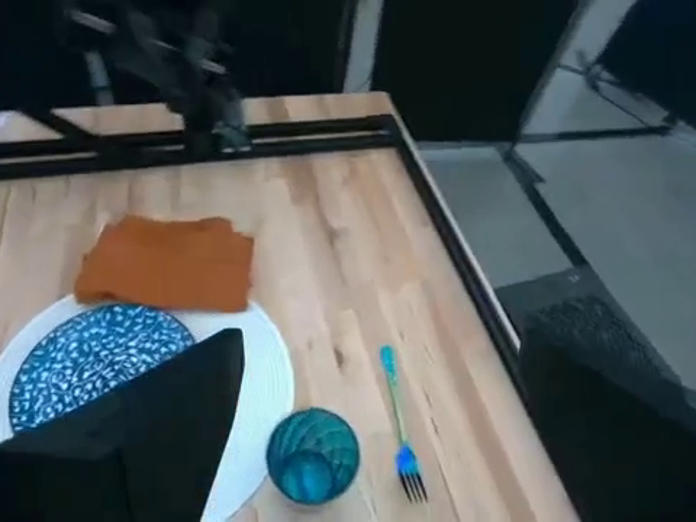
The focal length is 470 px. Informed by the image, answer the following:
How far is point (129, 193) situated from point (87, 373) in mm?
327

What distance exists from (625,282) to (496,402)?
144.6cm

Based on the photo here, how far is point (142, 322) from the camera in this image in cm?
60.8

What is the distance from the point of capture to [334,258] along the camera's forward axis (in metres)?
0.738

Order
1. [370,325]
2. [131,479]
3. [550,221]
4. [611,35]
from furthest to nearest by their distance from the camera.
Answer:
[611,35] > [550,221] > [370,325] > [131,479]

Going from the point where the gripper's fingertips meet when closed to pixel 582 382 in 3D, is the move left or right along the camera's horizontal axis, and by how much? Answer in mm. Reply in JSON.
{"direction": "right", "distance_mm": 34}

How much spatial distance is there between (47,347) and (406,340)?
0.466 metres

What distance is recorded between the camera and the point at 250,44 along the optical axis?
1.542 meters

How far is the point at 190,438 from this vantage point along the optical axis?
7.6 centimetres

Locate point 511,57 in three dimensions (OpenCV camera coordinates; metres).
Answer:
(0.621, -0.776, 1.800)

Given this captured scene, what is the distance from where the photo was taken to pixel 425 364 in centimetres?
64.4

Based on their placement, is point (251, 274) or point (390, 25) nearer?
point (251, 274)

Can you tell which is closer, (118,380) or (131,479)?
(131,479)

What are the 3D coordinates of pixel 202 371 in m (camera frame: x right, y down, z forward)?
(-0.025, 0.019, 0.080)

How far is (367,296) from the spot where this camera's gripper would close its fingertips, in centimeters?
59.4

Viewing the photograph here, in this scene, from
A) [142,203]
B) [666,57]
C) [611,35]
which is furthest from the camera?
[611,35]

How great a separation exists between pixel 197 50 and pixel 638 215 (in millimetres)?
2097

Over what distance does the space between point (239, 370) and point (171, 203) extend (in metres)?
0.723

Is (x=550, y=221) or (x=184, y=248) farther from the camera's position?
(x=550, y=221)

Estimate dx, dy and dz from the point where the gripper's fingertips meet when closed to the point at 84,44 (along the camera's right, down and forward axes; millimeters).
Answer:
(-268, -234, 346)

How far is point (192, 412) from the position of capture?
0.249 ft

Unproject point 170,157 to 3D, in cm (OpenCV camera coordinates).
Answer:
(-31.2, -18.2, 81.6)

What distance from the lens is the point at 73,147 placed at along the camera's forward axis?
31.17 inches

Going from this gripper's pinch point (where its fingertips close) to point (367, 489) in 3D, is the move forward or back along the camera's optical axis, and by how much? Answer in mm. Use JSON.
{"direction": "forward", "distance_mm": 425}

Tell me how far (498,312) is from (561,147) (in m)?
1.912

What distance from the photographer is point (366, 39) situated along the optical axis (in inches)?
64.12

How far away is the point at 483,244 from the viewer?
5.933 feet
